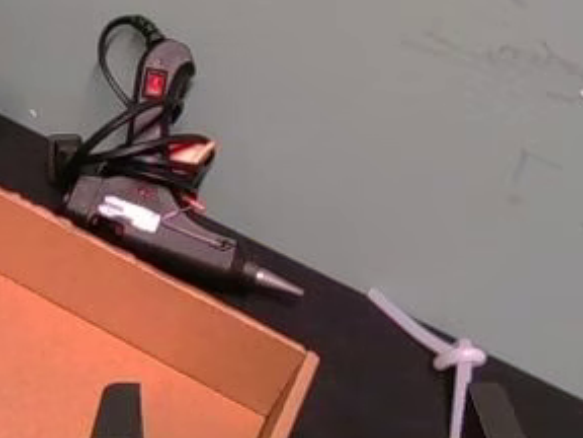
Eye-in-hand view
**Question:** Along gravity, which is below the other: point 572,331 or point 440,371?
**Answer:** It's point 440,371.

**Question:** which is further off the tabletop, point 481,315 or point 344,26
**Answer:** It's point 344,26.

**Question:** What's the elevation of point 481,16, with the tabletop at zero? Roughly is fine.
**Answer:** It's 16 centimetres up.

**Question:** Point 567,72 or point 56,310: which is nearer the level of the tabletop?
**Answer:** It's point 56,310.

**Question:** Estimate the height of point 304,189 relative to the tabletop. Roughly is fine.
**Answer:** It's 4 centimetres up.

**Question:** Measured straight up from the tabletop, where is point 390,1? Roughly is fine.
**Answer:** Its height is 15 centimetres.

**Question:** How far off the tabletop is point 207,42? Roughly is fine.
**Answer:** It's 10 centimetres up.

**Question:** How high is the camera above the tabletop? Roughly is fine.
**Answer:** It's 24 centimetres up.

